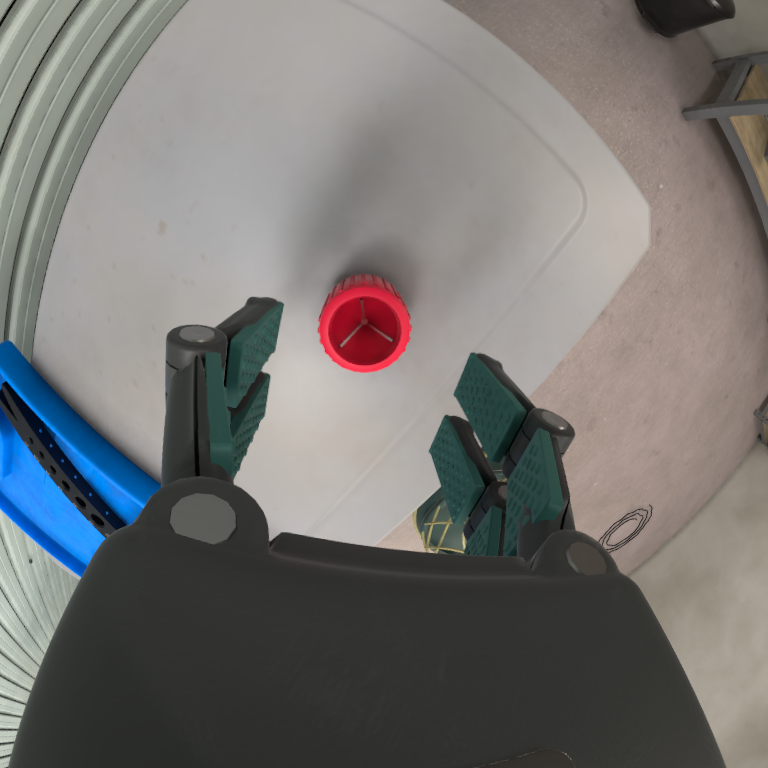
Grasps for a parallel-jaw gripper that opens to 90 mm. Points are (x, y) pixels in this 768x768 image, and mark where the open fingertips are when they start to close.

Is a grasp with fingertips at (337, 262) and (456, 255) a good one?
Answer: No

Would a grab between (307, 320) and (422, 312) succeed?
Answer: Yes

